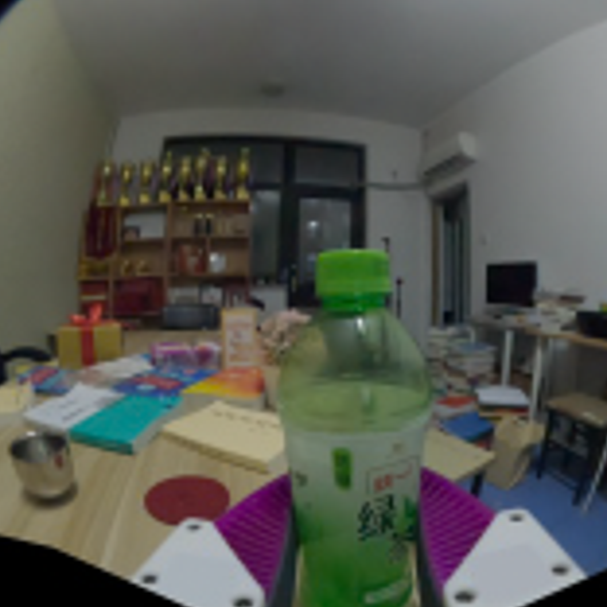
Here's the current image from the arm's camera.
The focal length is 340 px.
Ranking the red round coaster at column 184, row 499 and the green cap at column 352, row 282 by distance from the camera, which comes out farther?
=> The red round coaster
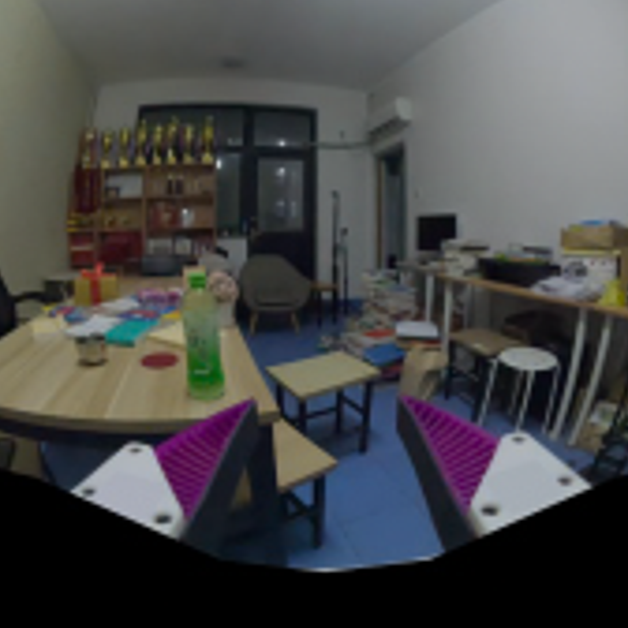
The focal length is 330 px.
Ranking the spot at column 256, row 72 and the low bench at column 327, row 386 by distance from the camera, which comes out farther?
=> The spot at column 256, row 72
